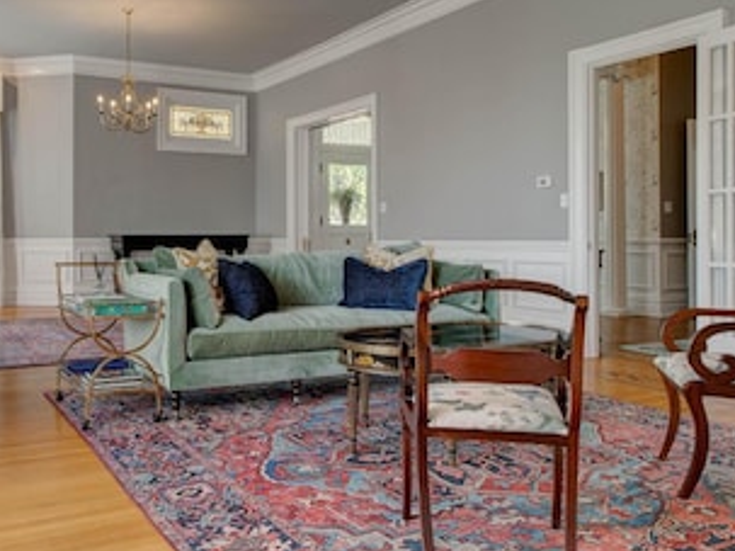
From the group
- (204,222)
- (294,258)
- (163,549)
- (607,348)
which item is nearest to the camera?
(163,549)

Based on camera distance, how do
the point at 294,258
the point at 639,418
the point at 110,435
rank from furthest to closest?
the point at 294,258, the point at 639,418, the point at 110,435

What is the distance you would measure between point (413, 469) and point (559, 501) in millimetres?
526

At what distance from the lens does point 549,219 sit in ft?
17.7

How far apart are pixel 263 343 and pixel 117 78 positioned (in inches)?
236

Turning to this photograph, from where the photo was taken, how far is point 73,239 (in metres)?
8.10

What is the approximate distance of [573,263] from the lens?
5.21m

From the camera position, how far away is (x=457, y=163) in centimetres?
621

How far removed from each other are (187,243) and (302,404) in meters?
5.42

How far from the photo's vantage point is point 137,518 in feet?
7.35

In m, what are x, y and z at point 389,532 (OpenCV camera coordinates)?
(0.05, 0.79, 2.21)

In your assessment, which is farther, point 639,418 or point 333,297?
point 333,297

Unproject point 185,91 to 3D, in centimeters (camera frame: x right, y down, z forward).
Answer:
(-242, -243, 870)

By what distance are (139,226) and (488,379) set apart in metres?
7.46

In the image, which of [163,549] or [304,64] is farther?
[304,64]

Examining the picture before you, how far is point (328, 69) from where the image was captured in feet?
25.7

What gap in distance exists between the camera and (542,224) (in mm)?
5453

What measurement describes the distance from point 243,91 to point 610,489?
7675mm

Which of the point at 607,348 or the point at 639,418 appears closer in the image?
the point at 639,418

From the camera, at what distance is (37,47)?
7.44 meters

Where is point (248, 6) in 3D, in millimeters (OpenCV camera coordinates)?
(-1152, -2567, 6332)

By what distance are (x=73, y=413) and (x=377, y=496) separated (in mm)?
1784

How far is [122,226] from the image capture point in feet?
27.7
